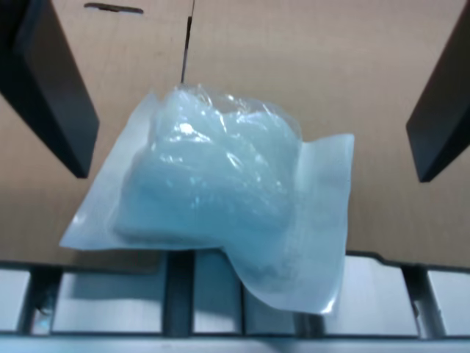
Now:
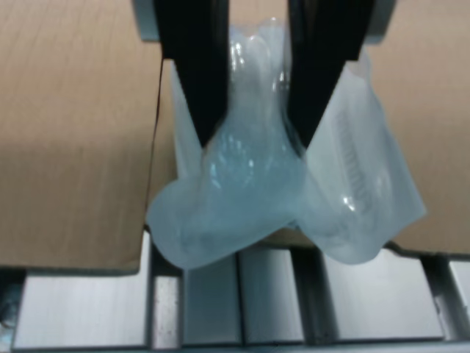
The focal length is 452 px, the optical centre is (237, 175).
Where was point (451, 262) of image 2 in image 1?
[429, 272]
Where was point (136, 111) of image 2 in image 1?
hidden
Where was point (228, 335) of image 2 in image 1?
[230, 326]
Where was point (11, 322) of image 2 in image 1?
[48, 310]
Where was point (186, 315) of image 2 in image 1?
[195, 309]
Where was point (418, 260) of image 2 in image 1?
[400, 269]
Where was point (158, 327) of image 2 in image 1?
[172, 318]
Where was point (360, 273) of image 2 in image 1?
[347, 278]
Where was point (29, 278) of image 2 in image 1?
[64, 274]
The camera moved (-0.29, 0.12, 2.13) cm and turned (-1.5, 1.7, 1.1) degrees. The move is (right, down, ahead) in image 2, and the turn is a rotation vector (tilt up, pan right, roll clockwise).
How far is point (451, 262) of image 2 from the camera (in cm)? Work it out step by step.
Match in image 1: (429, 272)
Lens distortion: small
Corrected for the turn = (429, 272) rotated by (1.5, -1.7, -1.1) degrees = (414, 255)
Parallax in x = 414 - 451 = -37 px
Pixels from centre = 414 - 237 = 177 px
Depth = (focal length · move right - pixels from centre · move ahead) / parallax = (452 · (-0.29) - 177 · 2.13) / (-37) = (-131.08 - 377.01) / (-37) = -508.09 / (-37) = 13.7 cm
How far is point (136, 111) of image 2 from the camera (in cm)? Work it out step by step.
Match in image 1: hidden, so can't triangulate
Depth ≈ 15.2 cm
